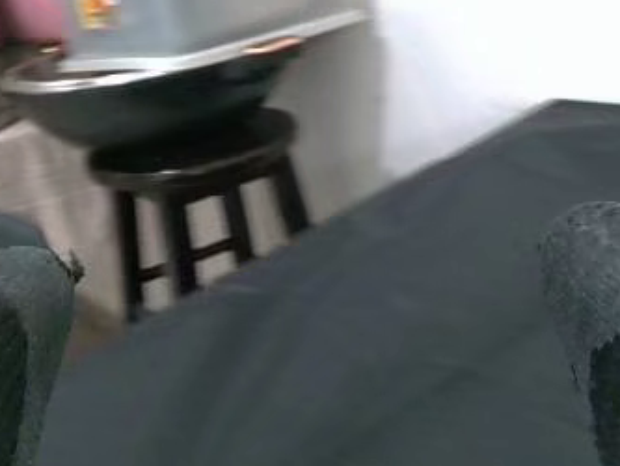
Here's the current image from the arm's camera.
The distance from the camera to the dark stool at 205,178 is 832 millimeters.
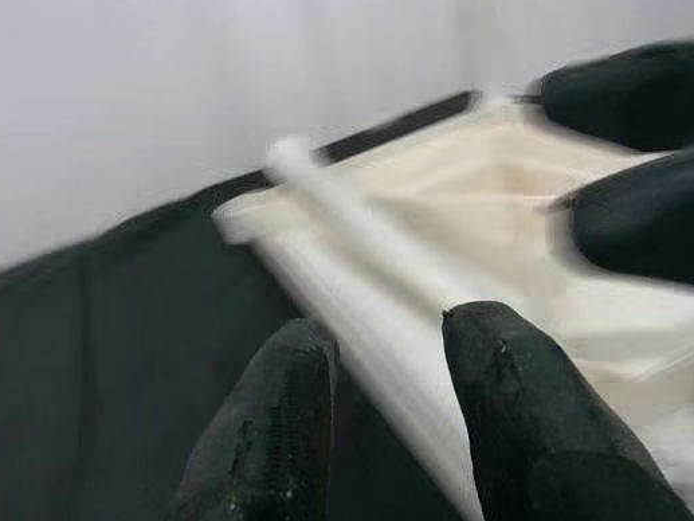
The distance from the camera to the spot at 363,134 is 870 millimeters.
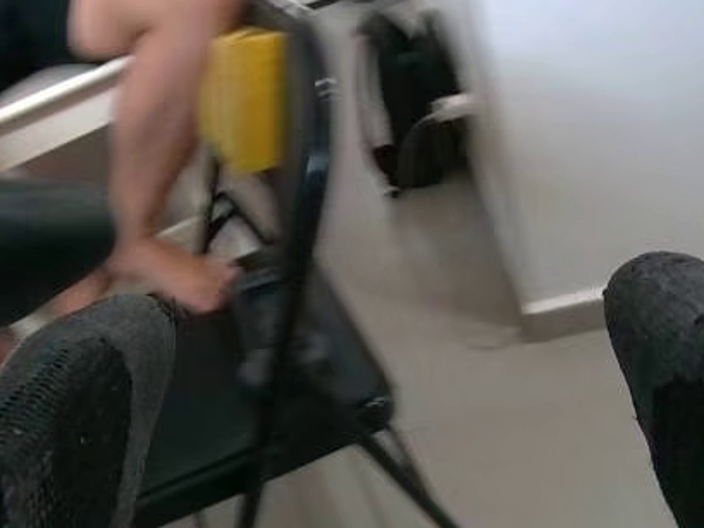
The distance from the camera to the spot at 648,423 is 90 millimeters.
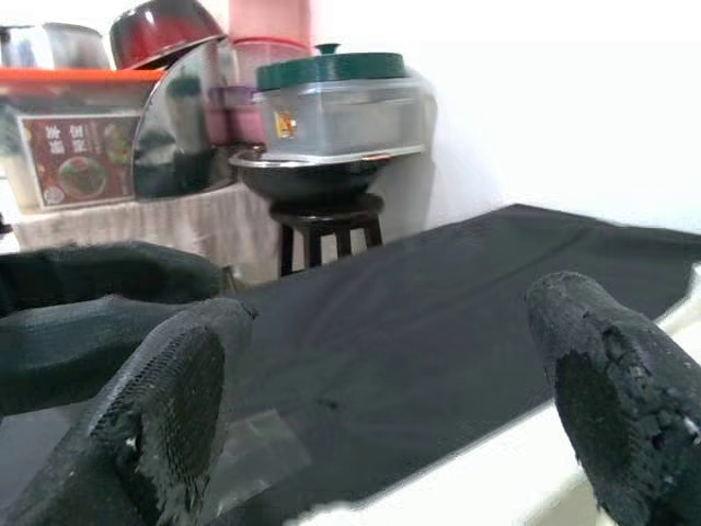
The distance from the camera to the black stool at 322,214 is 920 millimeters.
